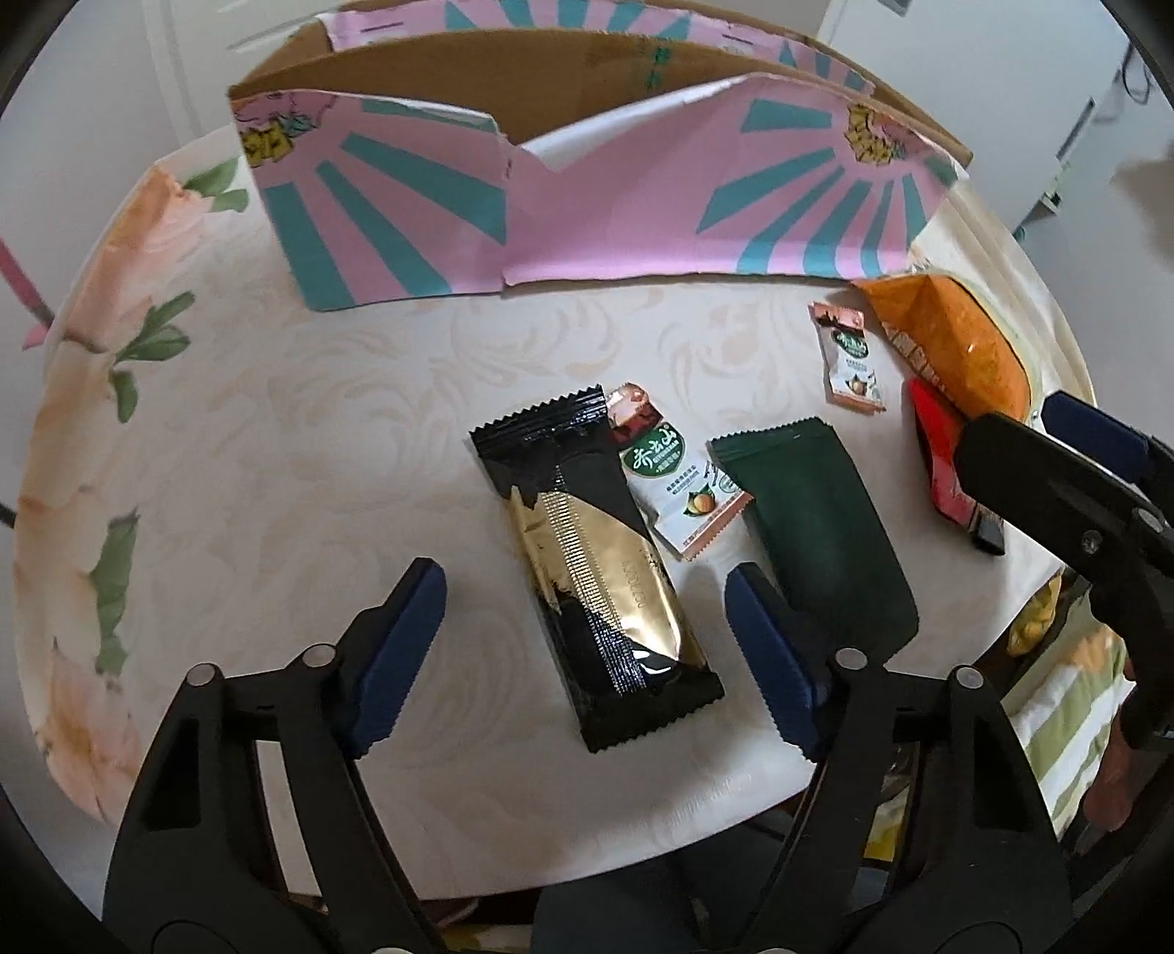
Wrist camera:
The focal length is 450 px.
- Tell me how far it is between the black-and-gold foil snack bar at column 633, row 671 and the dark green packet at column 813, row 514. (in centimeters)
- Roughly 7.8 centimeters in a straight line.
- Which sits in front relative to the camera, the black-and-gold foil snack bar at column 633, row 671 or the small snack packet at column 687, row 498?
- Closer: the black-and-gold foil snack bar
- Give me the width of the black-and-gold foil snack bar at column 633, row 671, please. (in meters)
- My estimate is 0.034 meters.
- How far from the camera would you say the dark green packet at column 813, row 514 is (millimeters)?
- I'd say 136 millimeters.
